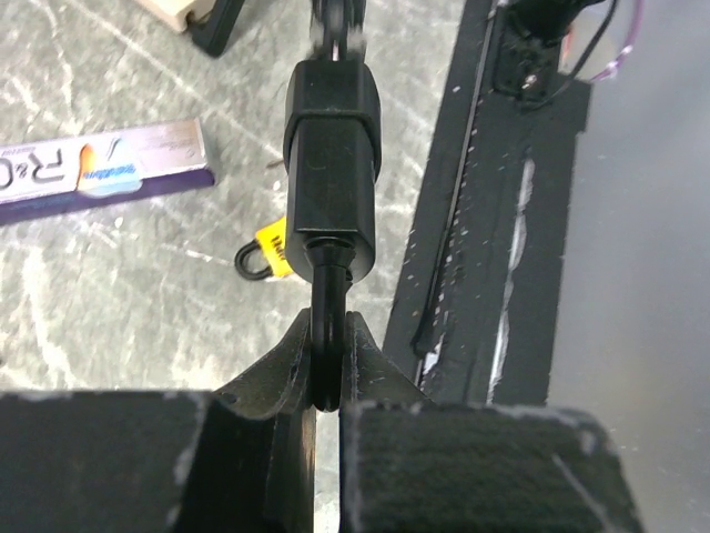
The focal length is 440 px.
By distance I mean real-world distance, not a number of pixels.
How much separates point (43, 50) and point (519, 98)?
476 mm

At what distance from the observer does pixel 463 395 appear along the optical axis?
15.16 inches

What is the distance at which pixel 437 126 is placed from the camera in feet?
1.48

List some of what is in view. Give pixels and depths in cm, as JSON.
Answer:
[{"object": "black padlock", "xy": [333, 167], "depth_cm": 10.9}]

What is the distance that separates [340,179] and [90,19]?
0.46m

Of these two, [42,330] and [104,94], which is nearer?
[42,330]

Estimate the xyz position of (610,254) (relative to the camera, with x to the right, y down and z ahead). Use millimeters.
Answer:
(261, -15, 437)

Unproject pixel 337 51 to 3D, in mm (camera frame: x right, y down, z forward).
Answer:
(-5, -67, 134)

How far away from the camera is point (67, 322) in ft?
1.17

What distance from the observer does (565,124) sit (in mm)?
465

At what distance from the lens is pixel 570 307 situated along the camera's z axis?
1.369 ft

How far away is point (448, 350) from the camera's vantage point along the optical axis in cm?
39.4

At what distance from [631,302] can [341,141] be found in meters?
0.43

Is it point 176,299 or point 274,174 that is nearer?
point 176,299

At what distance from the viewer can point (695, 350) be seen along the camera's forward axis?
0.43 m

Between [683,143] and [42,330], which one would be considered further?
[683,143]

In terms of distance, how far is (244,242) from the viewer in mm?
393

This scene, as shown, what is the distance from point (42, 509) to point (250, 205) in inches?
15.16
